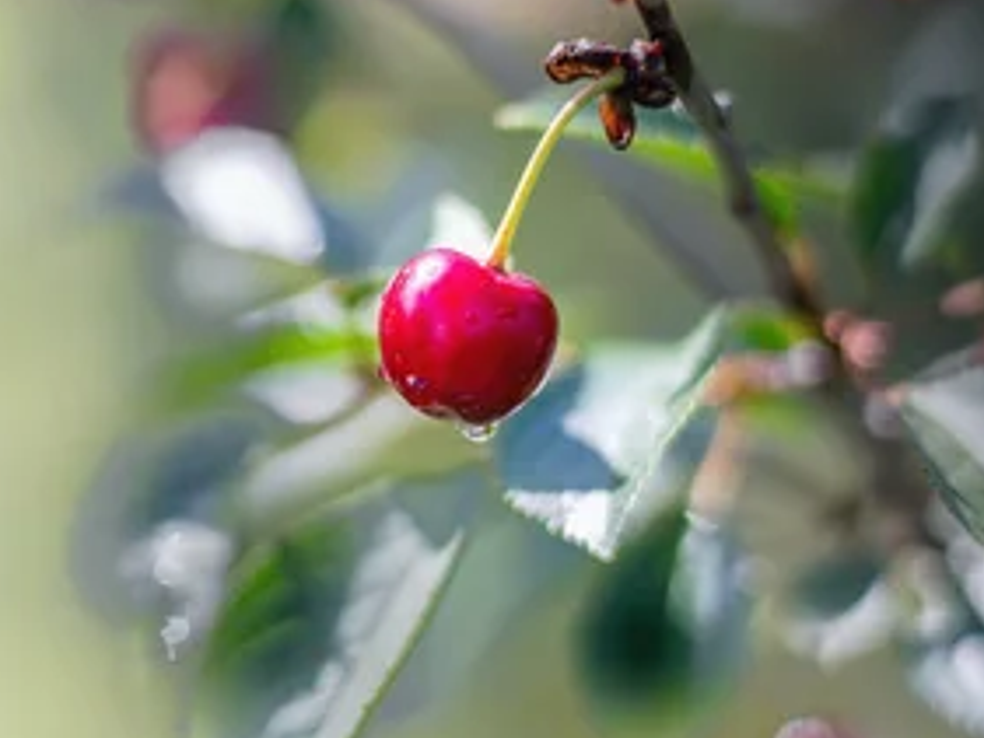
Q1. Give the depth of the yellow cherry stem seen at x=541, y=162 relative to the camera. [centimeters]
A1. 35cm

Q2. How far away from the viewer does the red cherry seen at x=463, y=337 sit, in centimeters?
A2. 36cm

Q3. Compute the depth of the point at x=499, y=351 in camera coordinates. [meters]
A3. 0.36m

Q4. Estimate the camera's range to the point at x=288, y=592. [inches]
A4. 16in

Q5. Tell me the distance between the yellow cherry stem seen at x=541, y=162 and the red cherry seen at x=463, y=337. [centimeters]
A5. 2cm

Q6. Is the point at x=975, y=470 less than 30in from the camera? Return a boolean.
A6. true

